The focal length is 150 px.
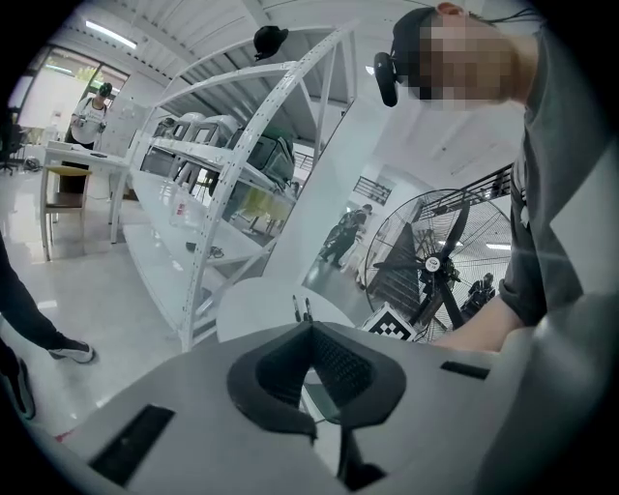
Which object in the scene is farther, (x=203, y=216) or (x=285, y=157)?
(x=203, y=216)

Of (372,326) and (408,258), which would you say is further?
(408,258)

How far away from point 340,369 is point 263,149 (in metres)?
0.739

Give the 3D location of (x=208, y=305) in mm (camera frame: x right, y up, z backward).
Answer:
(-606, -343, -734)

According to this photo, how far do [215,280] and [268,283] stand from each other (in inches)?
32.41

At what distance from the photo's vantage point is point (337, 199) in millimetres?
768

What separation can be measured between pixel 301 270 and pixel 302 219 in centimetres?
28.9

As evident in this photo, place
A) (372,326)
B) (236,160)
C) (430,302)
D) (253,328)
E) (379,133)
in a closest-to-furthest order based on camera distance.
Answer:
(372,326) → (253,328) → (236,160) → (430,302) → (379,133)

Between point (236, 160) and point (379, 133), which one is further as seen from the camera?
point (379, 133)

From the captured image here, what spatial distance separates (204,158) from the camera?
406 millimetres

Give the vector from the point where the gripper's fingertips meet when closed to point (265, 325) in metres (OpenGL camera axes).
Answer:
(-0.126, -0.153, -0.241)

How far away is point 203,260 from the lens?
0.443 meters

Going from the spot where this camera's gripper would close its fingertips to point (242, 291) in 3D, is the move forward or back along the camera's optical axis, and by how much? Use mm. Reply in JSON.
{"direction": "forward", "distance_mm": 316}

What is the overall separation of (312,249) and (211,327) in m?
0.792

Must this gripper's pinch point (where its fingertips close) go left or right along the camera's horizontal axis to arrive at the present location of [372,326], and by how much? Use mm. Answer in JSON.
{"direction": "right", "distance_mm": 82}

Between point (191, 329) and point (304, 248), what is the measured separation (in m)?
0.689

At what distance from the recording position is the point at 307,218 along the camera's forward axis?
808 millimetres

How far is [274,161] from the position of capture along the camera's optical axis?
23.01 inches

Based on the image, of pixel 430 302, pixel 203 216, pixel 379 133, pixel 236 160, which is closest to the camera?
pixel 236 160

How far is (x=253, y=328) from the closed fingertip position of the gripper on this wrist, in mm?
298

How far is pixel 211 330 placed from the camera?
71.4cm

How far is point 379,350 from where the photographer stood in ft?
0.202

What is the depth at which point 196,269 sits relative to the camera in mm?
438

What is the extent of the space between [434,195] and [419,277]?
0.438 meters

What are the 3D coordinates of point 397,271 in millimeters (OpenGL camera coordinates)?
(463, -126, -706)

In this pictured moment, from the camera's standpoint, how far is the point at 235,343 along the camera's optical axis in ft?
0.223

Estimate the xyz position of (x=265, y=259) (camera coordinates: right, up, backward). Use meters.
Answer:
(-0.284, -0.076, -0.904)
